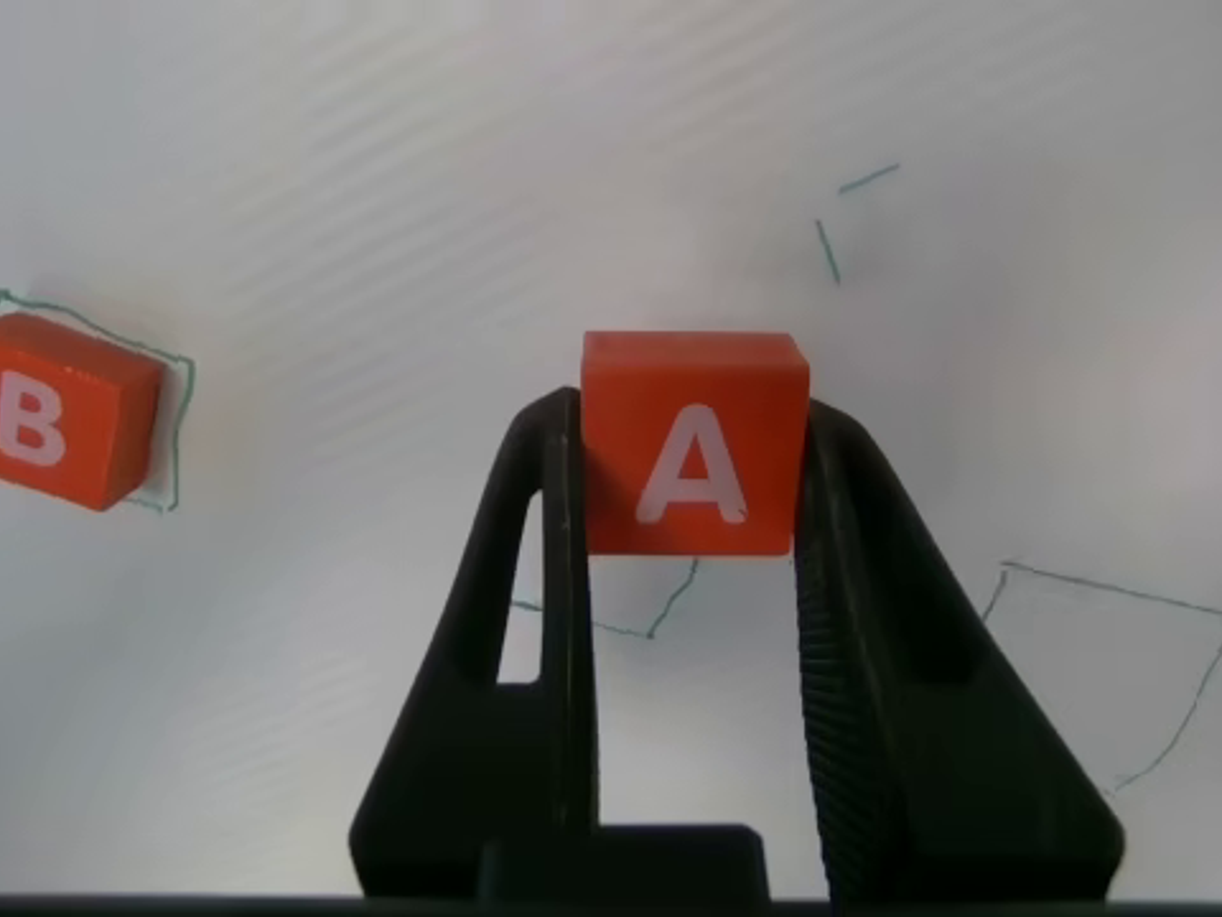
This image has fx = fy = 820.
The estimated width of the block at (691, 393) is 2.9 centimetres.
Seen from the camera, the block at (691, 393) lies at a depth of 10.8 centimetres.
